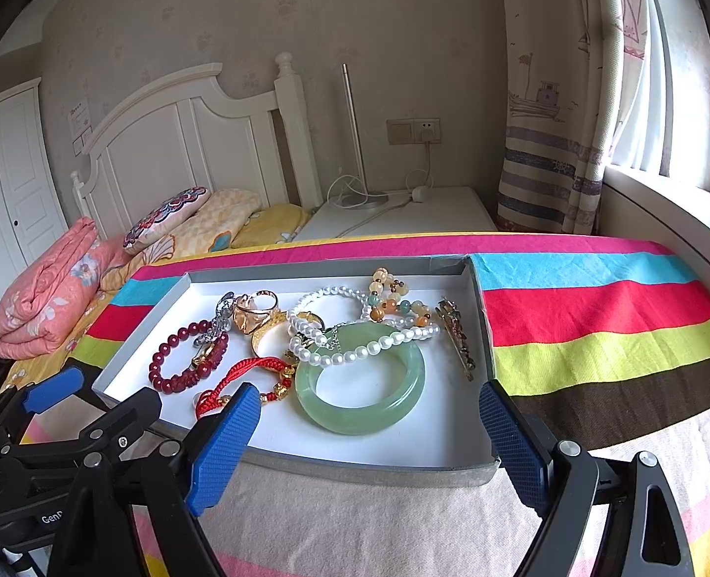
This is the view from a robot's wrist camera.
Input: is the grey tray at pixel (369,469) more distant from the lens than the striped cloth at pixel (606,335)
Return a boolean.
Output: false
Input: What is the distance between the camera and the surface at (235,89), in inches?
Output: 34.3
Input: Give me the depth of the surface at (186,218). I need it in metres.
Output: 0.871
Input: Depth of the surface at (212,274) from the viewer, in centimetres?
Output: 29.5
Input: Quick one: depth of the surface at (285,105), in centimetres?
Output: 84.7
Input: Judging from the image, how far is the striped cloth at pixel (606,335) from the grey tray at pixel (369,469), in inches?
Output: 7.5
